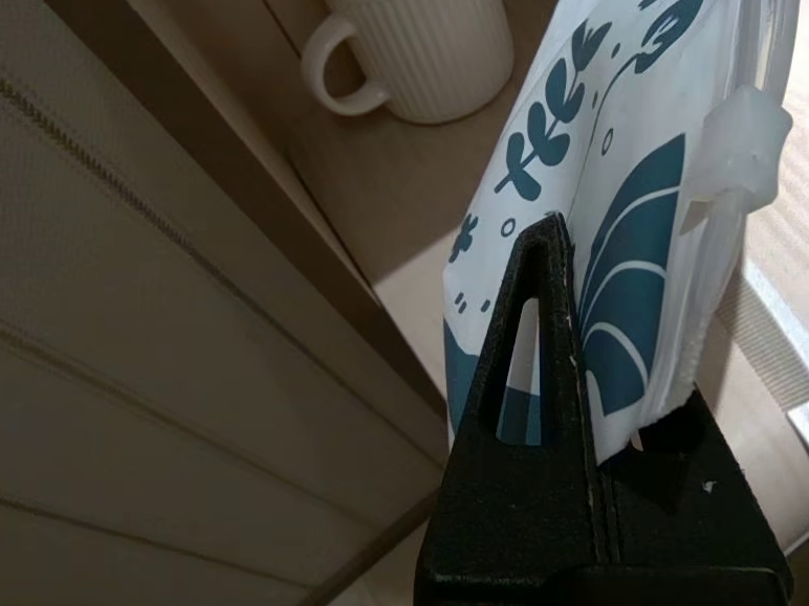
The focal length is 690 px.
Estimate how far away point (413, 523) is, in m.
1.25
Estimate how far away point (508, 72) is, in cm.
41.3
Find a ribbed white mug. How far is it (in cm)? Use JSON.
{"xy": [423, 18], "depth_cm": 35.6}
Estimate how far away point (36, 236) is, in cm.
45.2
